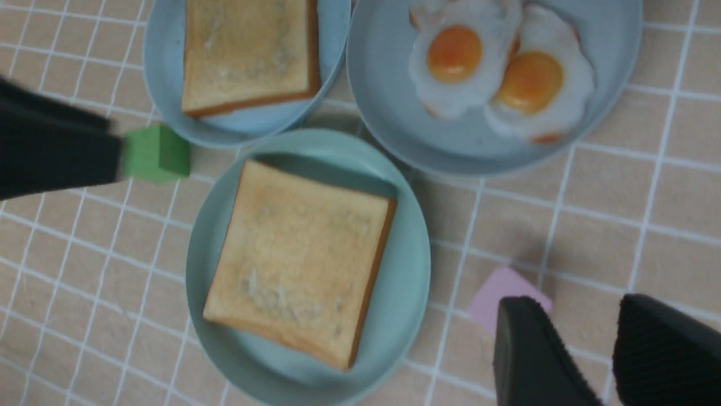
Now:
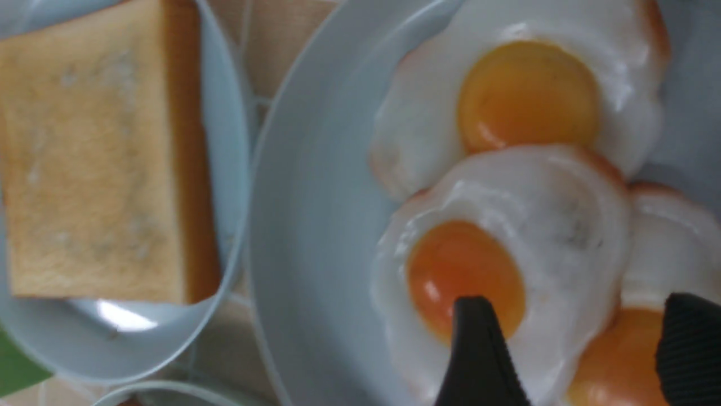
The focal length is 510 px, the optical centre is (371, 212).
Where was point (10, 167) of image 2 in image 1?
[193, 39]
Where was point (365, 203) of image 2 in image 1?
[405, 35]
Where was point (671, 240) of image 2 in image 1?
[541, 23]
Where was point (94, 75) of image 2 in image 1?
out of view
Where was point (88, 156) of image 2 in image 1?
[251, 25]
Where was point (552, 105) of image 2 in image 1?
out of view
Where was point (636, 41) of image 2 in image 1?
out of view
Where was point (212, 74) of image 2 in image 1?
out of view
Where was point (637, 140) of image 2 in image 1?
out of view
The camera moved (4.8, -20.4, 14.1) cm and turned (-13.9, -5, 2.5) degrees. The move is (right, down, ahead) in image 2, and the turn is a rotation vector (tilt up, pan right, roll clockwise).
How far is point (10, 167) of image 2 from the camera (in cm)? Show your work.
Same point in image 1: (193, 39)
Lens distortion: small
Without the rotation = (193, 39) rotated by (13.9, 5, -2.5) degrees = (213, -99)
Shift in y = -99 - 167 = -266 px
Pixels from centre = -99 - 212 = -311 px
Depth = (focal length × move down - pixels from centre × move ahead) / shift = (510 × (-20.4) - (-311) × 14.1) / (-266) = (-10404 - (-4385.1)) / (-266) = -6018.9 / (-266) = 22.6 cm
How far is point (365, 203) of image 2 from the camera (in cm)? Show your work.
Same point in image 1: (405, 35)
Lens distortion: small
Without the rotation = (405, 35) rotated by (13.9, 5, -2.5) degrees = (446, -125)
Shift in y = -125 - 203 = -328 px
Pixels from centre = -125 - 212 = -337 px
Depth = (focal length × move down - pixels from centre × move ahead) / shift = (510 × (-20.4) - (-337) × 14.1) / (-328) = (-10404 - (-4751.7)) / (-328) = -5652.3 / (-328) = 17.2 cm
